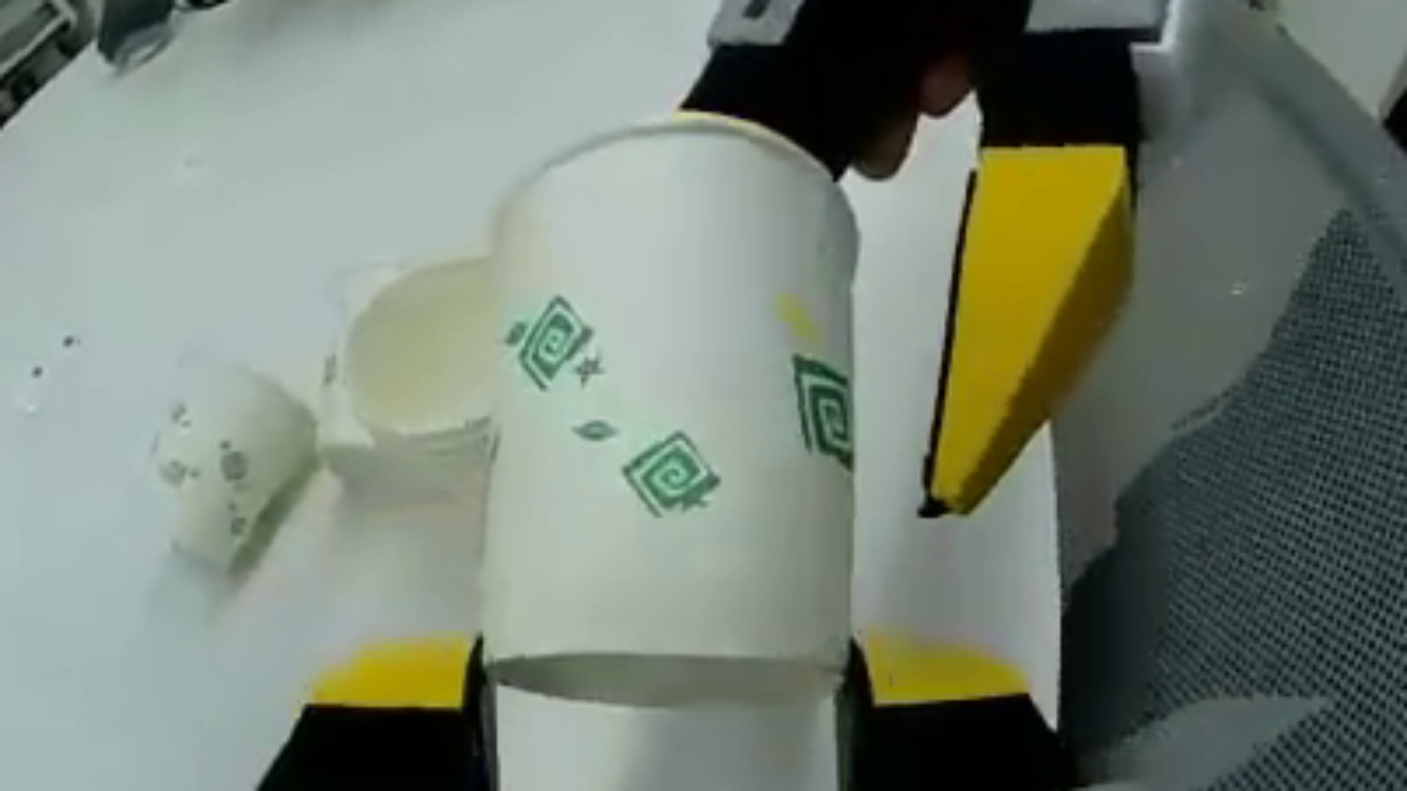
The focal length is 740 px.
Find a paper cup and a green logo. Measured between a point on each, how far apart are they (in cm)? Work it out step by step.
Paper cup: at (673, 484), depth ≈ 8.9 cm
Green logo: at (827, 407), depth ≈ 9.9 cm
Difference across the image ≈ 2.3 cm
Depth difference = 9.9 − 8.9 = 1.0 cm
Straight-line distance = √(difference across the image² + depth difference²) = √(2.3² + 1.0²) = 2.5 cm
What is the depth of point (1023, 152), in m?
0.091
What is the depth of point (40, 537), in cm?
29.8
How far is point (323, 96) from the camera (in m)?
0.571
